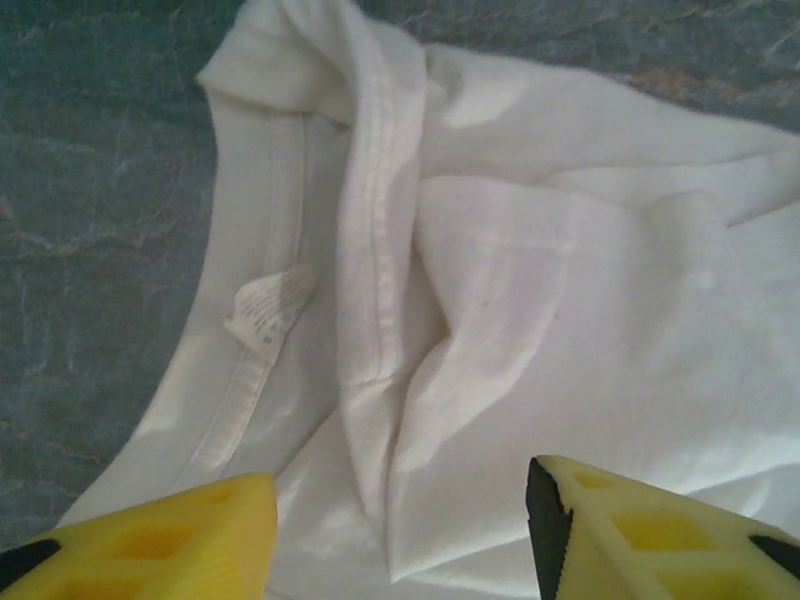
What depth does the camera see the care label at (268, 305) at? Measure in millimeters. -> The care label at (268, 305) appears at a camera distance of 160mm.
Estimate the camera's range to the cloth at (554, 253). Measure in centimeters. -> The cloth at (554, 253) sits 16.8cm from the camera.
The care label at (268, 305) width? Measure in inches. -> Edge to edge, the care label at (268, 305) spans 0.8in.
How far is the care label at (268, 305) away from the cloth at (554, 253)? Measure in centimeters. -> The Euclidean distance from the care label at (268, 305) to the cloth at (554, 253) measures 9.8cm.
